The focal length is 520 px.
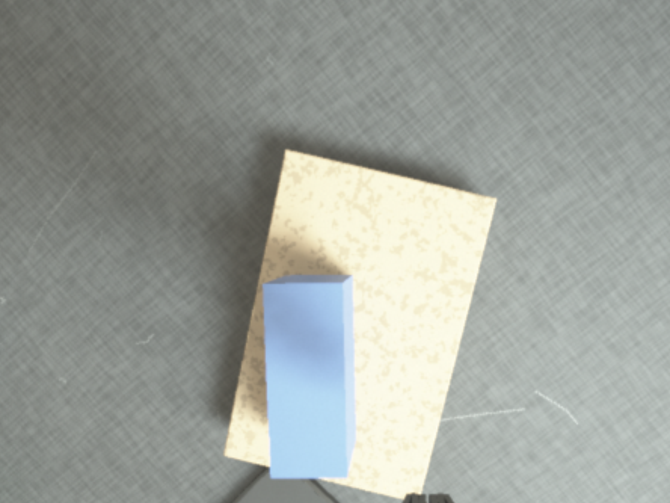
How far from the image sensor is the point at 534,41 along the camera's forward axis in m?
0.251

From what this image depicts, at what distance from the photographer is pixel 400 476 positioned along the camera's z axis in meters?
0.238

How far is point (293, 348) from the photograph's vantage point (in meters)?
0.201

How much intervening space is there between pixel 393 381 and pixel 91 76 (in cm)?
21.5

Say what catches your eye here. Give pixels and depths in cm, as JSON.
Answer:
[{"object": "block", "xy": [310, 375], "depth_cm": 20.1}, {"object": "box", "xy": [394, 305], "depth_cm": 23.5}]

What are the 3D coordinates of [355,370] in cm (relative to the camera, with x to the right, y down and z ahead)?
(1.0, 5.6, 23.9)

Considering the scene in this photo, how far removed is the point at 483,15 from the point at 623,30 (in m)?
0.067

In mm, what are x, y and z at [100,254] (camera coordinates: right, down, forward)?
(-122, 3, 284)

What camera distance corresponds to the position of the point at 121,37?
27.8 centimetres

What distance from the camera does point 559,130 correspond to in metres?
0.251

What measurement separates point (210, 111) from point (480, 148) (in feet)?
0.450

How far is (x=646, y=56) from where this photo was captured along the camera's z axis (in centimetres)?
24.4

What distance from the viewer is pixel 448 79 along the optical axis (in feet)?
0.843

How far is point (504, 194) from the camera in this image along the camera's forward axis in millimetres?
255
